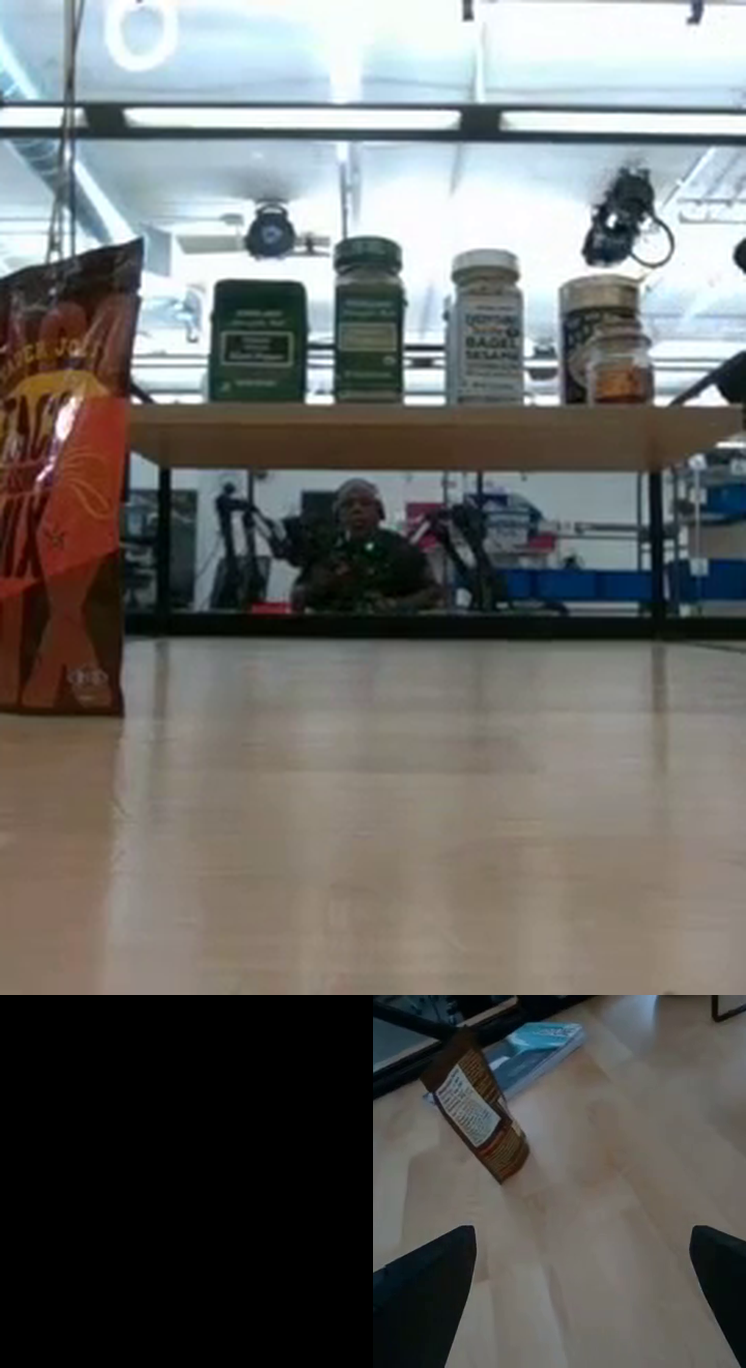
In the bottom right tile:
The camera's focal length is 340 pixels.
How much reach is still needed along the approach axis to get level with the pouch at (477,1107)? 19.8 cm
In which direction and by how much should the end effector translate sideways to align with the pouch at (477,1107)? left 7.5 cm
